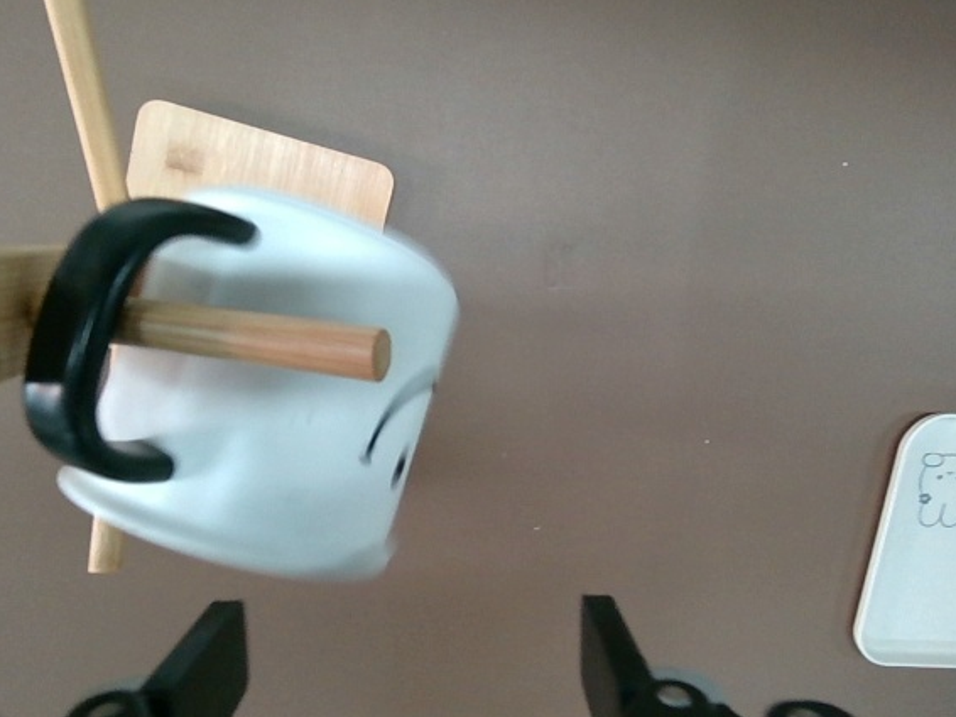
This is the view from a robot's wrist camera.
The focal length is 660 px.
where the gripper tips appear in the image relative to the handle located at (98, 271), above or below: Below.
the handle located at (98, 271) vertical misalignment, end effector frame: Up by 0.084 m.
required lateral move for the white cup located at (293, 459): Left.
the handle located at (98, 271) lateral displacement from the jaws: Left by 0.053 m.
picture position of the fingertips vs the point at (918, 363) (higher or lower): Lower.
